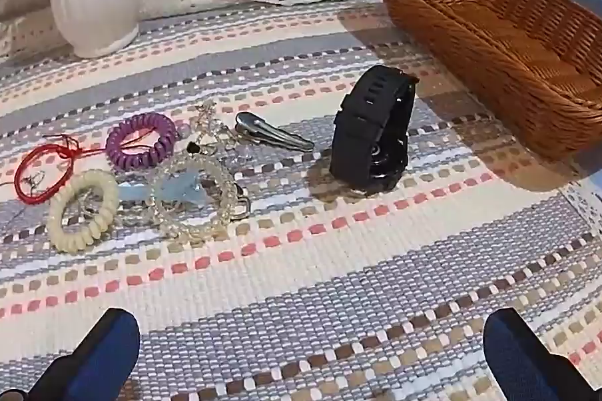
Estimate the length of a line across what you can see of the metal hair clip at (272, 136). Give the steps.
True size ≈ 5.0 cm
Endpoints: (236, 119), (303, 151)
Size in the image = √((303 - 236)² + (151 - 119)²) = 74 px
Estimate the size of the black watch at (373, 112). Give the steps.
True size ≈ 7.1 cm
Endpoints: (365, 192), (379, 65)
Size in the image = √((379 - 365)² + (192 - 65)²) = 128 px
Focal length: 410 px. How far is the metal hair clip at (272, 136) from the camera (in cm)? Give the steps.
Depth = focal length × true size / size in the image = 410 × 5.0 / 74 = 27.7 cm
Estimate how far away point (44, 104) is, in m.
0.31
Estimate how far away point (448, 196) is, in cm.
23.7
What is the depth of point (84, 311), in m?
0.18
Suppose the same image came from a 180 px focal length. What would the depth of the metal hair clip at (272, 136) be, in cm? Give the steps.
Depth = focal length × true size / size in the image = 180 × 5.0 / 74 = 12.2 cm
